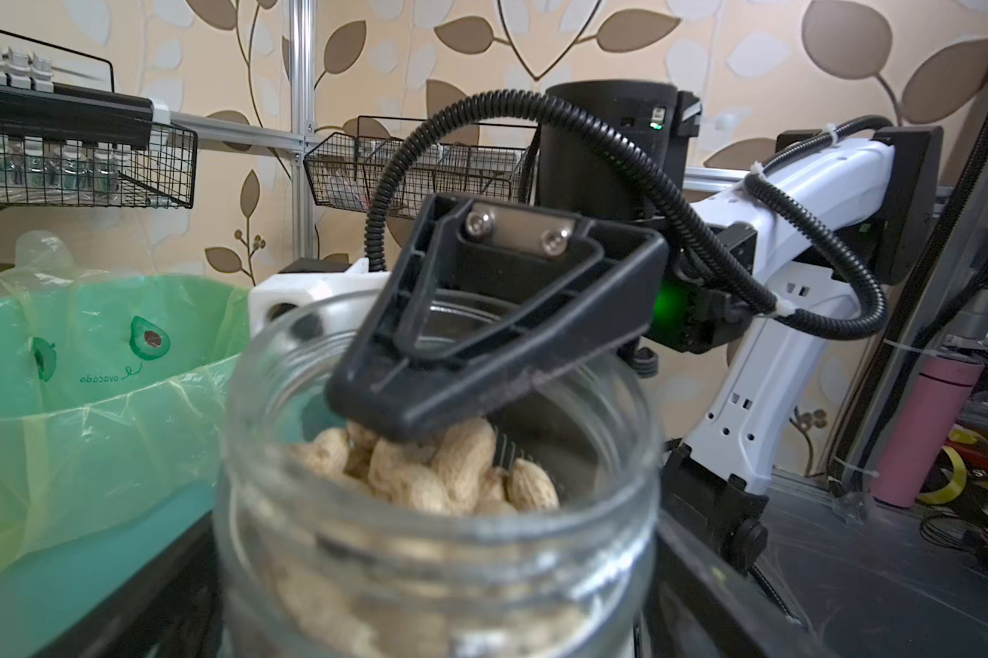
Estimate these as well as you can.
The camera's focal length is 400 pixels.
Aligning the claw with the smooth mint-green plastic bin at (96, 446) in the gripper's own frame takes 16.8 cm left and 6.1 cm down.
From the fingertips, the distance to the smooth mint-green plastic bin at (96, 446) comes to 19.8 cm.
